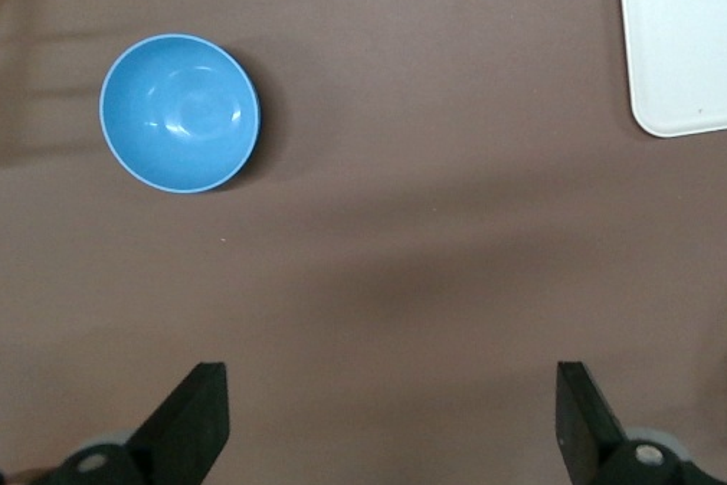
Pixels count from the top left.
Find the depth of the blue bowl at [180, 102]. I need it in inches. Answer in JSON.
Answer:
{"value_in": 20.0}
How much is the width of the blue bowl at [180, 102] in inches? Answer in JSON.
Answer:
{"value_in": 5.2}
